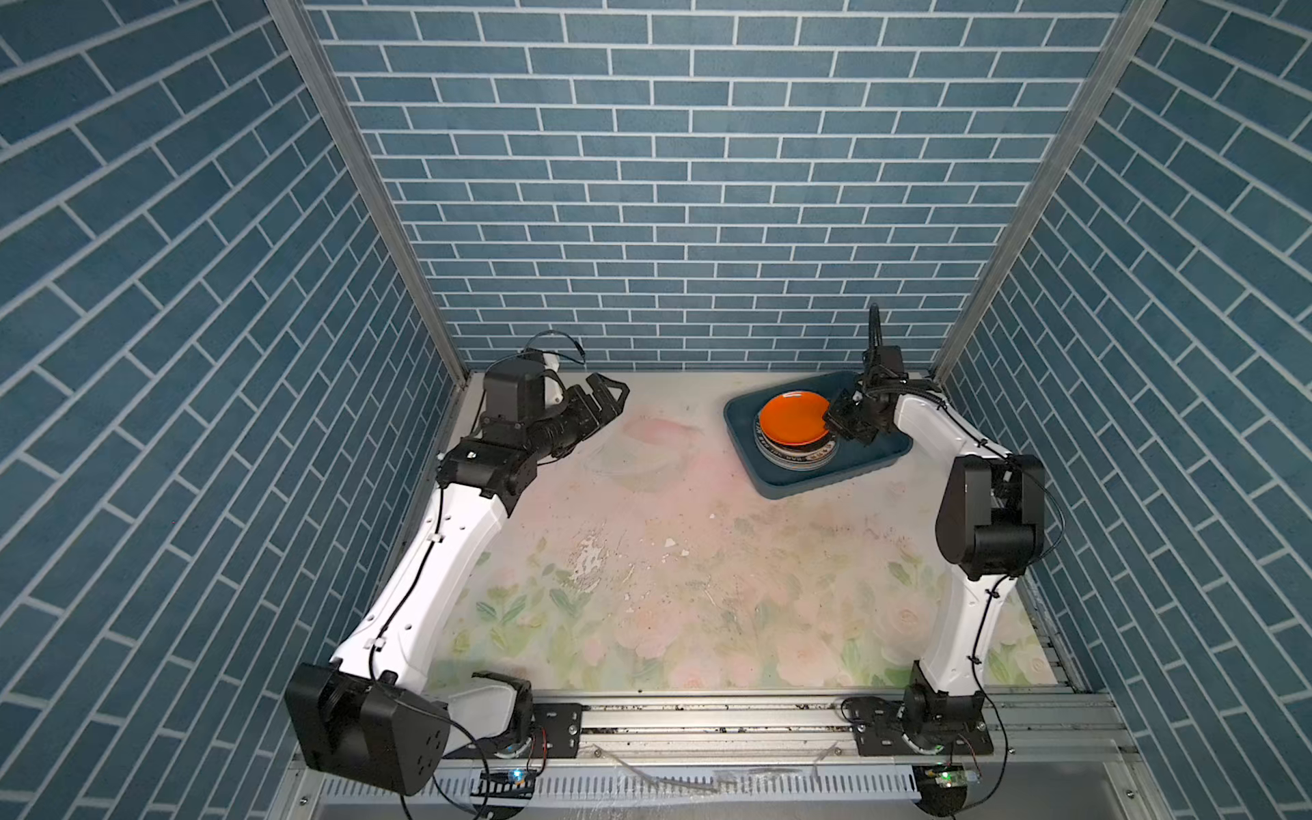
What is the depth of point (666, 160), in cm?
89.2
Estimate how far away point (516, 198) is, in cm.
95.4
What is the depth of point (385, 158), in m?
0.895
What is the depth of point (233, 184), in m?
0.642
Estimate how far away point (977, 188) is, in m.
0.935
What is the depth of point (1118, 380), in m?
0.769
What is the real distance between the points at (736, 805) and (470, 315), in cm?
106.1
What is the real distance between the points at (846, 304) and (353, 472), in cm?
103.5
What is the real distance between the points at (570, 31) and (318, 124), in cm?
43.5
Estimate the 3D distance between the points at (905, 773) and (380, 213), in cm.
128.1
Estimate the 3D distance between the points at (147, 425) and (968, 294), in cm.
136.8
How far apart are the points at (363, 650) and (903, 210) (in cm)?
105.9
